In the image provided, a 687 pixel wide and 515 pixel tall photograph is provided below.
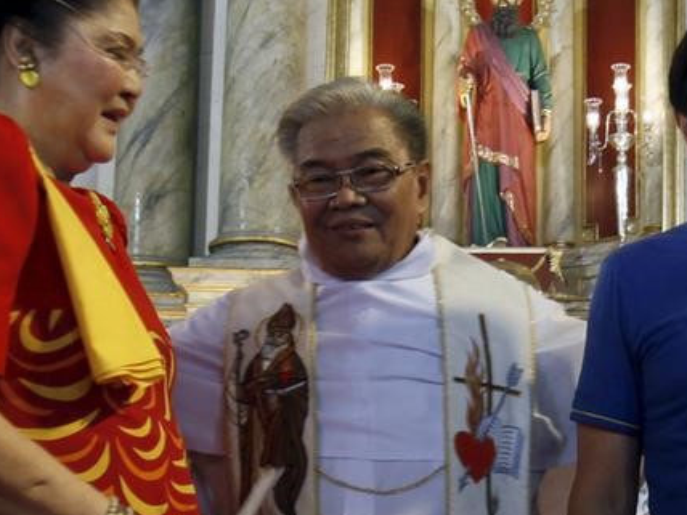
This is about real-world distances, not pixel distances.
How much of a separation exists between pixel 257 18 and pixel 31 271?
687 cm

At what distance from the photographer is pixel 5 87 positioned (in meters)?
2.06

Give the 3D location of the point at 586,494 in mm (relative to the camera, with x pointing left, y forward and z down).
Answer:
(-356, 2297, 348)

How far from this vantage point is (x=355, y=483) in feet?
8.66

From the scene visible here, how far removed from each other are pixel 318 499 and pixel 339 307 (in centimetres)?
34

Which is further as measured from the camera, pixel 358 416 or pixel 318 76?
pixel 318 76

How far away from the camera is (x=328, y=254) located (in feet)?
8.91

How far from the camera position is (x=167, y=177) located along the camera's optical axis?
880 centimetres

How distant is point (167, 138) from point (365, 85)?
20.3ft

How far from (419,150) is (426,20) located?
7.78 meters

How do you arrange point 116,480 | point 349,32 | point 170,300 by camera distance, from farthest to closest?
point 349,32 > point 170,300 > point 116,480

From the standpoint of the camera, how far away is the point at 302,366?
9.01 feet

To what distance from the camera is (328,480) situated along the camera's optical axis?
2660 mm

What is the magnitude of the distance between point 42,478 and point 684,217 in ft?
24.7

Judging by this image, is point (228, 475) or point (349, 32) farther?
point (349, 32)

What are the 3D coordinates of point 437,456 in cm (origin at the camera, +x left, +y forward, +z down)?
(-16, 267, 34)

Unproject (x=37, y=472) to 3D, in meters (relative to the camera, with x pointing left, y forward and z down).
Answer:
(0.35, 1.81, 0.25)

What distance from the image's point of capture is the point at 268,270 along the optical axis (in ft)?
27.0

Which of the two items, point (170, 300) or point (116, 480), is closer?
point (116, 480)

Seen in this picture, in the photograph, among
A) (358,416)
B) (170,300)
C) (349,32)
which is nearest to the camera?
(358,416)

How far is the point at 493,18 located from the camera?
10048 mm

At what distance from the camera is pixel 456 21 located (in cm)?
1039

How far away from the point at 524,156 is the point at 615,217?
688mm
